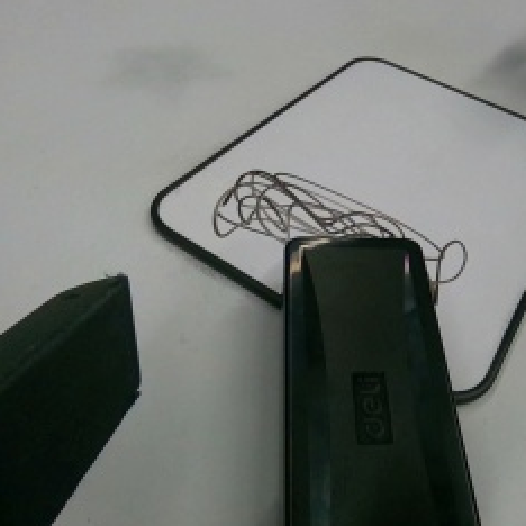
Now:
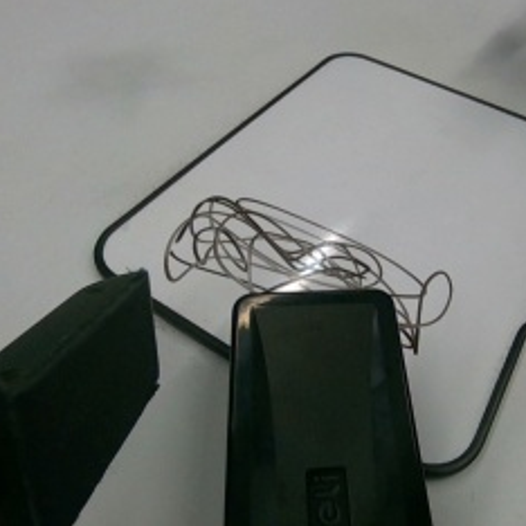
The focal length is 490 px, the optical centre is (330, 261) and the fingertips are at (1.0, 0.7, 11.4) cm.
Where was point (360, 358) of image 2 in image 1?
[395, 290]
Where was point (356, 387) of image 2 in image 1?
[391, 312]
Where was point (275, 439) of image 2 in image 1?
[325, 348]
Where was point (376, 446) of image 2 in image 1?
[410, 357]
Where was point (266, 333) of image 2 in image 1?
[314, 268]
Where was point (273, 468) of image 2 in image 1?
[323, 370]
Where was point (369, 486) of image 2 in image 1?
[405, 387]
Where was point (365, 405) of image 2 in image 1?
[400, 326]
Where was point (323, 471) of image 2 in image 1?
[366, 374]
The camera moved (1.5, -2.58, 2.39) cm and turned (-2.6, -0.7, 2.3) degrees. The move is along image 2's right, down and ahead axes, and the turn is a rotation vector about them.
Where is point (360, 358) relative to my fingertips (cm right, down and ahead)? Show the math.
In image 1: (395, 290)
Lens distortion: small
Corrected for the turn = (395, 290) rotated by (2.6, 0.7, -2.3) degrees = (402, 265)
Disparity in y = 265 - 358 = -93 px
Pixels from centre = 265 - 261 = 4 px
Depth = (focal length * move down - pixels from centre * move ahead) / disparity = (490 * (-2.58) - 4 * 2.39) / (-93) = (-1264.2 - 9.56) / (-93) = -1273.76 / (-93) = 13.7 cm
Right of the camera = (x - centre x) * depth / focal length = (360 - 330) * 13.7 / 490 = 0.8 cm
Down from the camera = (y - centre y) * depth / focal length = (358 - 261) * 13.7 / 490 = 2.7 cm
From the fingertips = (right, down, depth) - fingertips = (0.8, 2.7, 13.7) - (1.0, 0.7, 11.4) = (-0.2, 2.0, 2.3) cm
Between the fingers? no
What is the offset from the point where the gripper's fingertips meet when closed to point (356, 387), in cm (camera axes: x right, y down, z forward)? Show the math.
In image 1: (391, 312)
Lens distortion: small
Corrected for the turn = (391, 312) rotated by (2.6, 0.7, -2.3) degrees = (398, 287)
Disparity in y = 287 - 387 = -100 px
Pixels from centre = 287 - 261 = 26 px
Depth = (focal length * move down - pixels from centre * move ahead) / disparity = (490 * (-2.58) - 26 * 2.39) / (-100) = (-1264.2 - 62.14) / (-100) = -1326.34 / (-100) = 13.3 cm
Right of the camera = (x - centre x) * depth / focal length = (356 - 330) * 13.3 / 490 = 0.7 cm
Down from the camera = (y - centre y) * depth / focal length = (387 - 261) * 13.3 / 490 = 3.4 cm
From the fingertips = (right, down, depth) - fingertips = (0.7, 3.4, 13.3) - (1.0, 0.7, 11.4) = (-0.3, 2.7, 1.9) cm
Between the fingers? no
